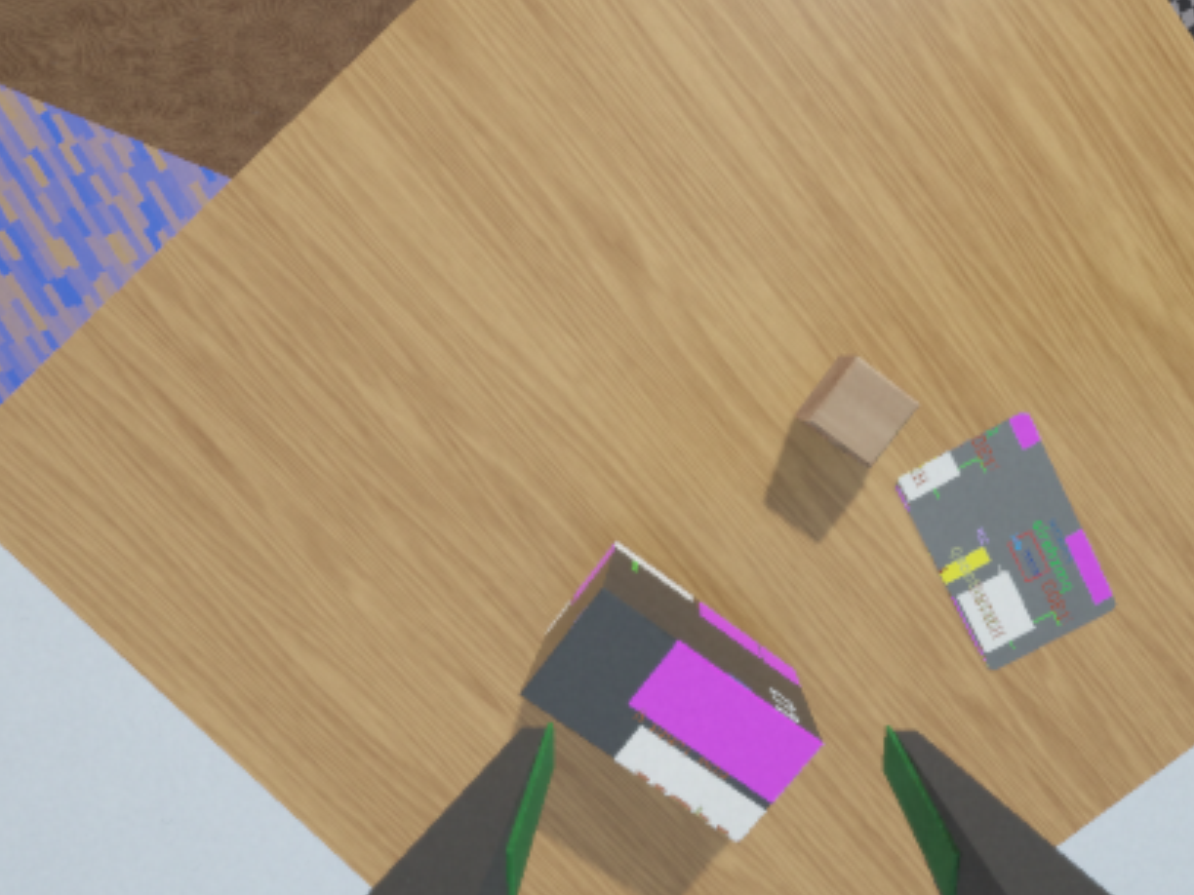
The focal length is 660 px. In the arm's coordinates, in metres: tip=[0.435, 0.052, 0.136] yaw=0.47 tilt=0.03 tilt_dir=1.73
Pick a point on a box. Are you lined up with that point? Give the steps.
Box: at (674, 694)
Where the gripper would land: (696, 567)
Gap right in the picture ≈ -0.007 m
Gap up in the picture ≈ -0.023 m
Picture right, in the arm's axes = (cos(yaw), sin(yaw)) = (cos(0.47), sin(0.47)) = (0.892, 0.453)
Picture up, in the arm's axes = (-sin(yaw), cos(yaw)) = (-0.453, 0.892)
Move = gap right × picture right + gap up × picture up = -0.007 × (0.892, 0.453) + (-0.023) × (-0.453, 0.892) = (0.004, -0.024) m
New position = tip + move = (0.435, 0.052) + (0.004, -0.024) = (0.439, 0.028) m
Distance to move = √(0.004² + (-0.024)²) = 0.024 m
Lined up (within 0.02 m)? 0.024 ≥ 0.02, so no
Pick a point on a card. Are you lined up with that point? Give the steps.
Card: at (1008, 542)
Where the gripper would land: (696, 567)
Gap right in the picture ≈ 0.116 m
Gap up in the picture ≈ 0.012 m
Picture right, in the arm's axes = (cos(yaw), sin(yaw)) = (cos(0.47), sin(0.47)) = (0.892, 0.453)
Picture up, in the arm's axes = (-sin(yaw), cos(yaw)) = (-0.453, 0.892)
Move = gap right × picture right + gap up × picture up = 0.116 × (0.892, 0.453) + 0.012 × (-0.453, 0.892) = (0.098, 0.063) m
New position = tip + move = (0.435, 0.052) + (0.098, 0.063) = (0.533, 0.115) m
Distance to move = √(0.098² + 0.063²) = 0.117 m
Lined up (within 0.02 m)? 0.117 ≥ 0.02, so no
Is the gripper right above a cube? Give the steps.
Cube: at (855, 410)
Where the gripper would land: (696, 567)
Gap right in the picture ≈ 0.049 m
Gap up in the picture ≈ 0.061 m
Picture right, in the arm's axes = (cos(yaw), sin(yaw)) = (cos(0.47), sin(0.47)) = (0.892, 0.453)
Picture up, in the arm's axes = (-sin(yaw), cos(yaw)) = (-0.453, 0.892)
Move = gap right × picture right + gap up × picture up = 0.049 × (0.892, 0.453) + 0.061 × (-0.453, 0.892) = (0.016, 0.077) m
New position = tip + move = (0.435, 0.052) + (0.016, 0.077) = (0.451, 0.129) m
Distance to move = √(0.016² + 0.077²) = 0.079 m
Lined up (within 0.02 m)? 0.079 ≥ 0.02, so no
